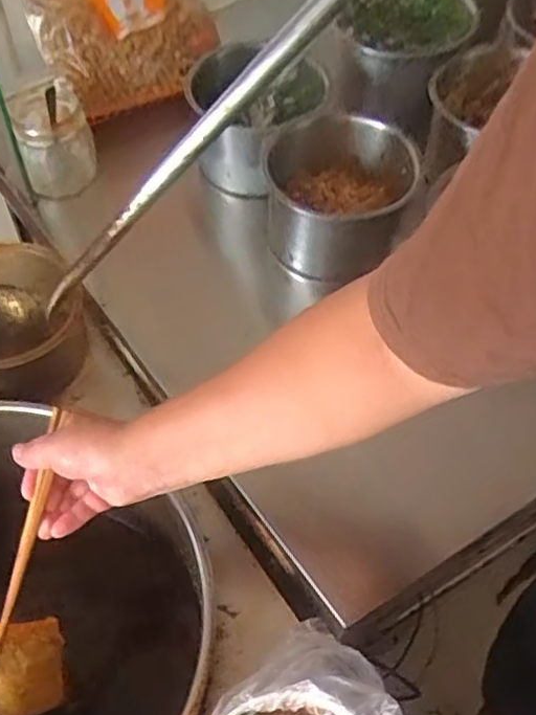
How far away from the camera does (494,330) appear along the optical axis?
1.109 feet

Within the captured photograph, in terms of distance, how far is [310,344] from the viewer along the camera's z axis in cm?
45.7

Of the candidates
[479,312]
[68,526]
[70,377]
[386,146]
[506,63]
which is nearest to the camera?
[479,312]

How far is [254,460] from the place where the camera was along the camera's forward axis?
1.575 ft

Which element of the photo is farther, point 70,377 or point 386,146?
point 386,146

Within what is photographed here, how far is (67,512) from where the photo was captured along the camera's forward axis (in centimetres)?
54.0

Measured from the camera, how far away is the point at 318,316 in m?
0.466

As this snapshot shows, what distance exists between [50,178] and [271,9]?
487 millimetres

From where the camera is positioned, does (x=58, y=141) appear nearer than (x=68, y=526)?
No

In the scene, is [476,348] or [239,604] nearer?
[476,348]

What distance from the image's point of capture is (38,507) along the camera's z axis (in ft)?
1.740

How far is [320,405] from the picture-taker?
452 mm

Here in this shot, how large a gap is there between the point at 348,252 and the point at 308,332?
277 mm

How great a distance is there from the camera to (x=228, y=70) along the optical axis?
0.818 m

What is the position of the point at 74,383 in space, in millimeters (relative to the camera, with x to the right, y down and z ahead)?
(-198, 30, 684)

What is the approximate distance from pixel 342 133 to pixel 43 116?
1.089 ft

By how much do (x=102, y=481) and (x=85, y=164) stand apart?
0.431 metres

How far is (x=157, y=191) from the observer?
601mm

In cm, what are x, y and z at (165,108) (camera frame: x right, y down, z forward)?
(-12.6, -28.0, 87.4)

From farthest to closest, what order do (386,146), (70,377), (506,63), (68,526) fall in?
(506,63)
(386,146)
(70,377)
(68,526)

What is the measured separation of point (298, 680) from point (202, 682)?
95 millimetres

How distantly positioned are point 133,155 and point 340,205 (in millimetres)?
258

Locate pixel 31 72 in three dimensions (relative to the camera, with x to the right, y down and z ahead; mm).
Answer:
(-585, -667, 1794)
